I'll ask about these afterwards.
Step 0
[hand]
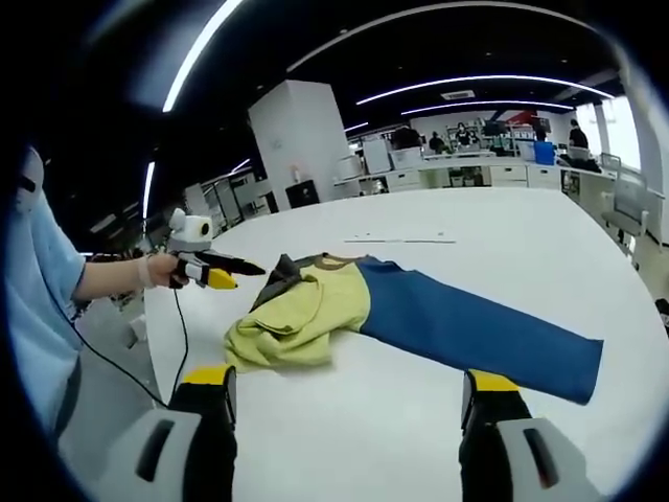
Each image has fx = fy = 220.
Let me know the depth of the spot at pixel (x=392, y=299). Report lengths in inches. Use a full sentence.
From the lens, the spot at pixel (x=392, y=299) is about 12.2 inches away.
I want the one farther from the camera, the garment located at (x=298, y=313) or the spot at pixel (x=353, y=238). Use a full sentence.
Of the garment located at (x=298, y=313) and the spot at pixel (x=353, y=238), the one with the larger depth is the spot at pixel (x=353, y=238).
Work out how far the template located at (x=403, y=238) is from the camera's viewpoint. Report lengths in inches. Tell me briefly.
The template located at (x=403, y=238) sits 19.0 inches from the camera.
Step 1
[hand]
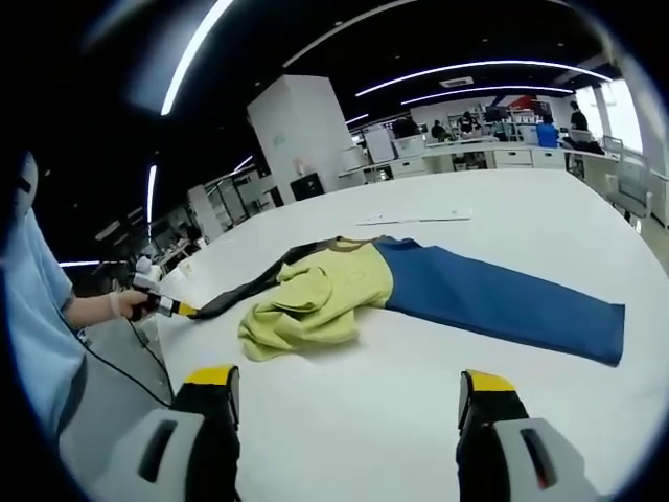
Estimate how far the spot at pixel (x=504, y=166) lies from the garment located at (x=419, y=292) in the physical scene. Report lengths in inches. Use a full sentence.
Measured in 3D, the distance from the garment located at (x=419, y=292) to the spot at pixel (x=504, y=166) is 82.8 inches.
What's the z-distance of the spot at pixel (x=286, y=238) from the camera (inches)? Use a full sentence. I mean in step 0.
The spot at pixel (x=286, y=238) has a depth from the camera of 31.5 inches.
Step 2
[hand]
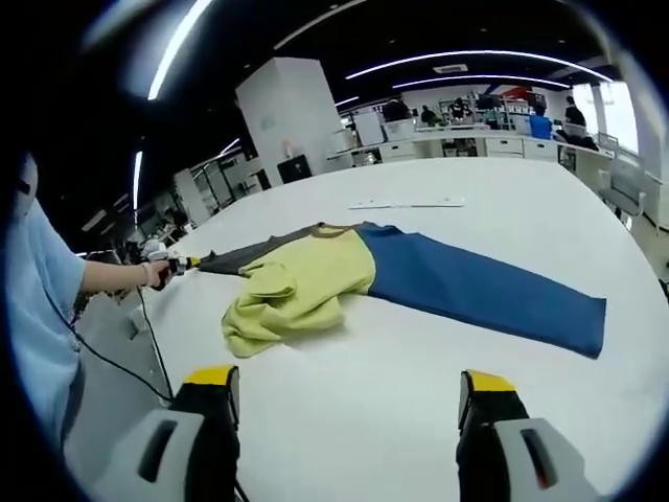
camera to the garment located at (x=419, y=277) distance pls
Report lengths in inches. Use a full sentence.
Looking through the camera, the garment located at (x=419, y=277) is about 10.5 inches away.
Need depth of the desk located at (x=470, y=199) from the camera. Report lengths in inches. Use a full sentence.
The camera's distance to the desk located at (x=470, y=199) comes out to 15.5 inches.
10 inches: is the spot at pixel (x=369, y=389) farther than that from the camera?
No
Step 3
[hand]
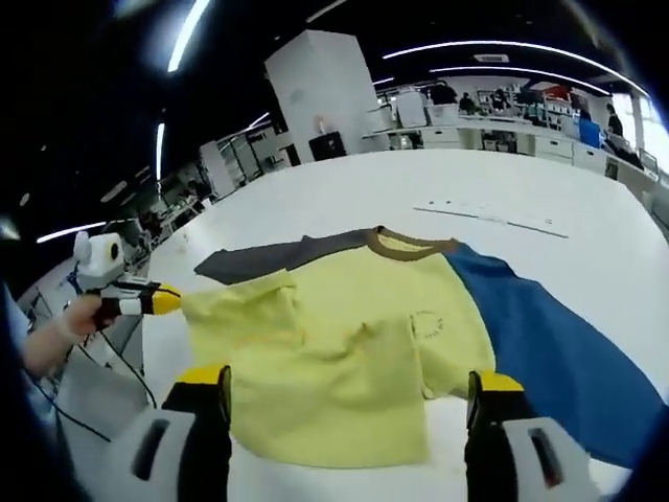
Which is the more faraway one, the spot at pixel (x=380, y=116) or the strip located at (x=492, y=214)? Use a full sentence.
Looking at the spot at pixel (x=380, y=116) and the strip located at (x=492, y=214), the one further back is the spot at pixel (x=380, y=116).
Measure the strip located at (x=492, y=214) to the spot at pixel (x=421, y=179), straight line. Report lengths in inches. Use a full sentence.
The straight-line distance between the strip located at (x=492, y=214) and the spot at pixel (x=421, y=179) is 9.7 inches.
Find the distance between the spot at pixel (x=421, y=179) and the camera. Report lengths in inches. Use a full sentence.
The distance between the lens and the spot at pixel (x=421, y=179) is 20.0 inches.
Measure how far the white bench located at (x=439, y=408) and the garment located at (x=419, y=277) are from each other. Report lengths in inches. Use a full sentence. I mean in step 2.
Taking depth into account, the white bench located at (x=439, y=408) and the garment located at (x=419, y=277) are 6.5 inches apart.
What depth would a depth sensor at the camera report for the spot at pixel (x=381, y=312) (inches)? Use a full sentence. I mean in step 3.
The z-distance from the camera to the spot at pixel (x=381, y=312) is 8.4 inches.
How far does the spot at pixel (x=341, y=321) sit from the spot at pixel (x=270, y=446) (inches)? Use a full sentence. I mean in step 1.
The spot at pixel (x=270, y=446) and the spot at pixel (x=341, y=321) sit about 6.3 inches from each other.
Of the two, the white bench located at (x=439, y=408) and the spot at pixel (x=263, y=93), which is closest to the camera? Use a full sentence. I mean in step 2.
Comparing the white bench located at (x=439, y=408) and the spot at pixel (x=263, y=93), the smaller distance from the camera belongs to the white bench located at (x=439, y=408).
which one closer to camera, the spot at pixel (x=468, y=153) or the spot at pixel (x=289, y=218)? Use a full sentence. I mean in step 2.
In the depth comparison of the spot at pixel (x=468, y=153) and the spot at pixel (x=289, y=218), the closer one is the spot at pixel (x=289, y=218).
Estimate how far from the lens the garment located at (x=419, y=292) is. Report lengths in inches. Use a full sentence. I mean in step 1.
Seen from the camera, the garment located at (x=419, y=292) lies at a depth of 10.4 inches.
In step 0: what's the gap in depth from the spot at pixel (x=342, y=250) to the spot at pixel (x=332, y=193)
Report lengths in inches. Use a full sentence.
The spot at pixel (x=332, y=193) is farther from the camera than the spot at pixel (x=342, y=250) by 92.3 inches.
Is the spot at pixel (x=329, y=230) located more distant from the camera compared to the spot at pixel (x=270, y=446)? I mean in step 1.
Yes
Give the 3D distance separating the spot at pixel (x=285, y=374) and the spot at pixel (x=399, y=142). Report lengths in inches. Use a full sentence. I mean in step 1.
In the real scene, the spot at pixel (x=285, y=374) and the spot at pixel (x=399, y=142) are separated by 95.9 inches, point to point.
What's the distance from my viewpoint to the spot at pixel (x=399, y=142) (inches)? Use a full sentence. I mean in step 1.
By my estimate, the spot at pixel (x=399, y=142) is 80.9 inches from the camera.
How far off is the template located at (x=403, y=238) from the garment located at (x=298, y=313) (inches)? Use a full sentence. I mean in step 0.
In the real scene, the garment located at (x=298, y=313) and the template located at (x=403, y=238) are separated by 11.6 inches, point to point.
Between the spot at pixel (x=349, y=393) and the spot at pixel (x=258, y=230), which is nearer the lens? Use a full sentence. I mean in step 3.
Between the spot at pixel (x=258, y=230) and the spot at pixel (x=349, y=393), the one that comes first in depth is the spot at pixel (x=349, y=393).
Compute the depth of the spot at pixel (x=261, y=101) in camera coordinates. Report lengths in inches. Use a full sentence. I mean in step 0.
The range from the camera to the spot at pixel (x=261, y=101) is 97.1 inches.
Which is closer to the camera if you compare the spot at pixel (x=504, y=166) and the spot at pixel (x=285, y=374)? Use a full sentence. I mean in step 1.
In the depth comparison of the spot at pixel (x=504, y=166) and the spot at pixel (x=285, y=374), the closer one is the spot at pixel (x=285, y=374).
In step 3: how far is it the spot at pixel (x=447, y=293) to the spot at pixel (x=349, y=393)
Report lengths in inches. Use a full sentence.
Between the spot at pixel (x=447, y=293) and the spot at pixel (x=349, y=393), the distance is 5.4 inches.
